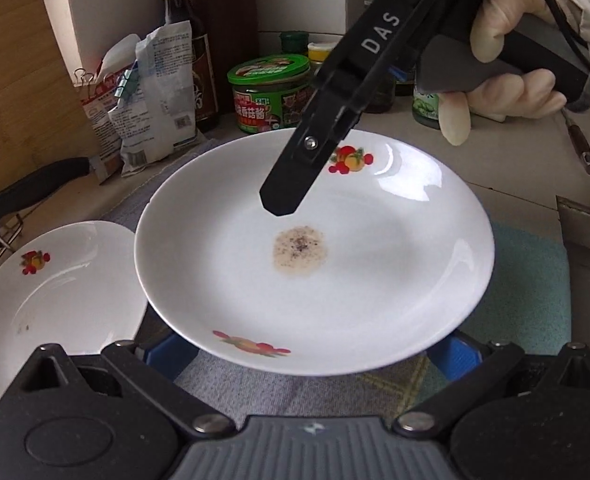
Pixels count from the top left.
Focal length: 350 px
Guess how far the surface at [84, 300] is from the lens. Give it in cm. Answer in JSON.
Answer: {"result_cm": 23.3}
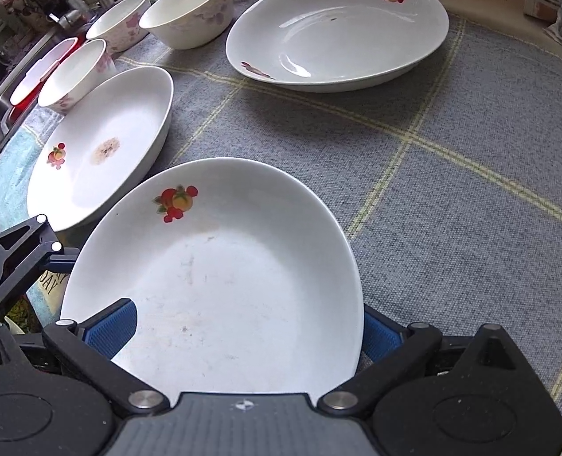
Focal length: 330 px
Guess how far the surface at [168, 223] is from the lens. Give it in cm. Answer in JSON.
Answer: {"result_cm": 20.2}
